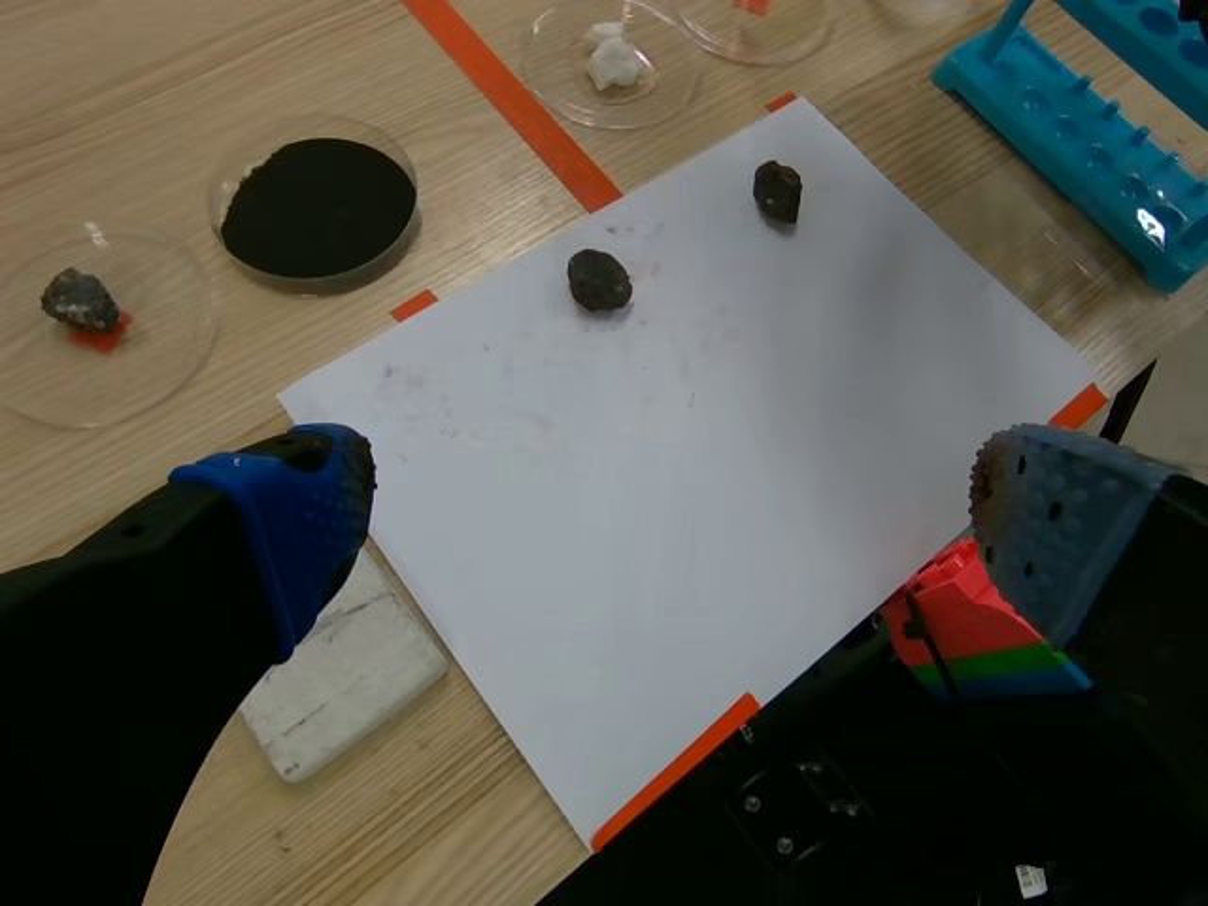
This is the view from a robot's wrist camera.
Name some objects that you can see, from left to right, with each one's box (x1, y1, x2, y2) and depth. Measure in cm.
clear petri dish: [0, 219, 217, 428]; 29.5 cm
dark brown rock: [42, 268, 121, 334]; 28.8 cm
clear petri dish: [208, 113, 421, 296]; 33.8 cm
black powder dish: [211, 117, 417, 294]; 33.3 cm
white paper sheet: [281, 102, 1093, 840]; 30.3 cm
clear petri dish: [521, 0, 698, 128]; 38.0 cm
dark brown rock: [568, 249, 632, 311]; 31.7 cm
white rock: [583, 21, 623, 49]; 38.2 cm
white rock: [587, 36, 642, 91]; 37.2 cm
dark brown rock: [753, 160, 802, 225]; 34.4 cm
blue test tube rack: [934, 0, 1208, 293]; 36.6 cm

